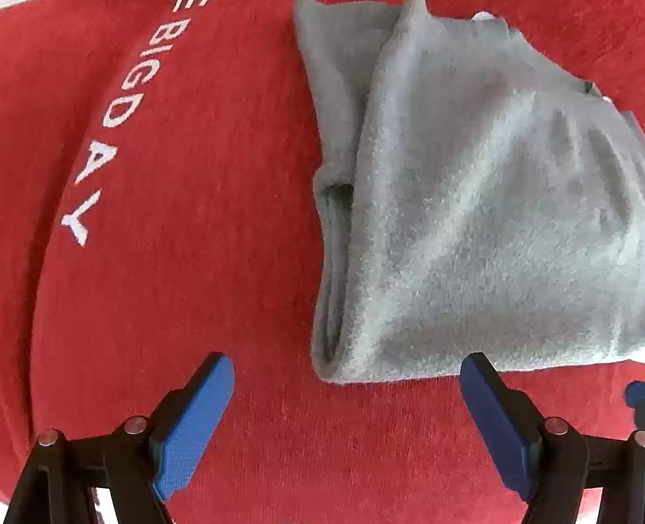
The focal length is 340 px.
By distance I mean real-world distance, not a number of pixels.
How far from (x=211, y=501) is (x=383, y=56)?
0.26 meters

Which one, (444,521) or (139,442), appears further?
(444,521)

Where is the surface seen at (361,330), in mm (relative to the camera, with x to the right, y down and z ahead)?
(16, 28, 134)

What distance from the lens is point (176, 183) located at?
6.56 inches

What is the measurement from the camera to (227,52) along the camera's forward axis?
190 millimetres

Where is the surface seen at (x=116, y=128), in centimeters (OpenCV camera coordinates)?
(-13.3, -8.5, 17.3)

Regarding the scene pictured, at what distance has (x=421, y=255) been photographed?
0.488ft

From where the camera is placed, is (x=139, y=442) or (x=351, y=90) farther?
(x=351, y=90)

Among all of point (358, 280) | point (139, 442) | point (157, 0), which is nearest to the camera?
point (139, 442)

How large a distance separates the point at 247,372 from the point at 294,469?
0.181 ft

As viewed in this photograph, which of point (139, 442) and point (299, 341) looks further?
point (299, 341)

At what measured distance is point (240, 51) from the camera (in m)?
0.19

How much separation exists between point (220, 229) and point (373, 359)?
97 millimetres

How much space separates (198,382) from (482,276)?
13.8 centimetres

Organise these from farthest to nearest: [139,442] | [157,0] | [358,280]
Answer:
[157,0], [358,280], [139,442]

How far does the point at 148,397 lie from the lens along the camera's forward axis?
0.14 metres

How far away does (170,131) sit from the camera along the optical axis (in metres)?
0.17

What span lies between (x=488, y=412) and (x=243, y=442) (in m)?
0.12

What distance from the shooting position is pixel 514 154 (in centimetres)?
16.9

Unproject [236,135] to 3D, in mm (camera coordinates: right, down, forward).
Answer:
(-49, -71, 176)

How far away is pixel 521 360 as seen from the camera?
15.4 centimetres

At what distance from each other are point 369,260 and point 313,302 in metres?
0.04

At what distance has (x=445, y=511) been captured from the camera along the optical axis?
0.15m
